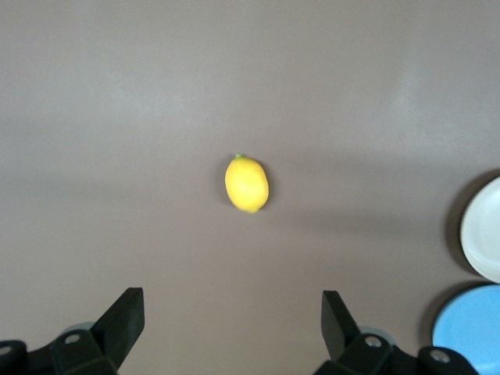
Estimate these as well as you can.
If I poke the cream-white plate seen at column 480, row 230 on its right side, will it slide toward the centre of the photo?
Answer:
yes
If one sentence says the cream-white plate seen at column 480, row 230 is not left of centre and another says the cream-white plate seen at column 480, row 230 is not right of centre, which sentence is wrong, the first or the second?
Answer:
the second
